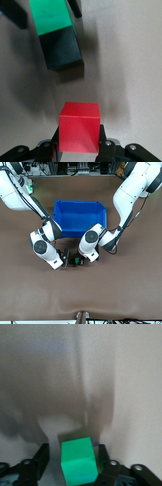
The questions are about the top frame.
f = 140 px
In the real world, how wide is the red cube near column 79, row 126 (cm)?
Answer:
3.5 centimetres
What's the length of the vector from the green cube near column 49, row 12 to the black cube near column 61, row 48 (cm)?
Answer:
3.5 centimetres
